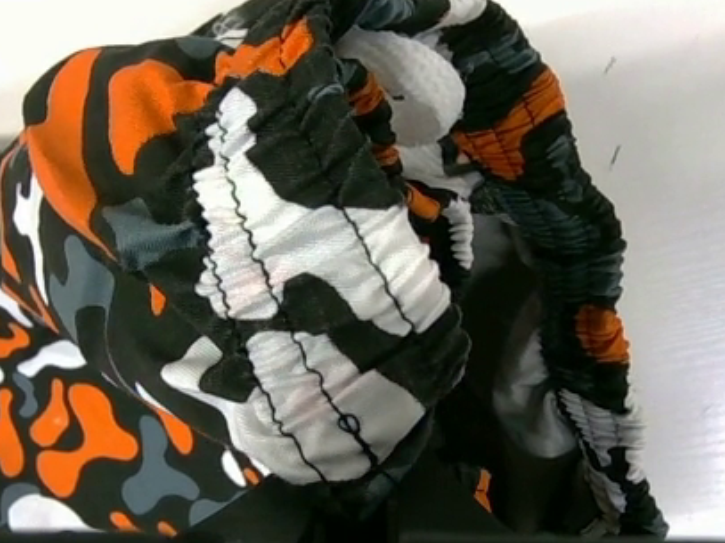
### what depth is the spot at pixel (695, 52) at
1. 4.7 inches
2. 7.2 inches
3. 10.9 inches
3. 10.9 inches

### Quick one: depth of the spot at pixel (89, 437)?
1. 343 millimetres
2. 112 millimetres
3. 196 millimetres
1. 343 millimetres

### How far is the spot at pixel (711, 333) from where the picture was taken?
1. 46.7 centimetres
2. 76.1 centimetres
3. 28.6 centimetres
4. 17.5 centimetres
3. 28.6 centimetres

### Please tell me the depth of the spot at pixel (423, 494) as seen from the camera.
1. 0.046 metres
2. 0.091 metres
2. 0.091 metres

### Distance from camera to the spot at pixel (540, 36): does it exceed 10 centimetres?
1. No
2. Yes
2. Yes

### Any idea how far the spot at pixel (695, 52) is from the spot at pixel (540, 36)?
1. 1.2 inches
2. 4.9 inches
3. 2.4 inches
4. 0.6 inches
3. 2.4 inches

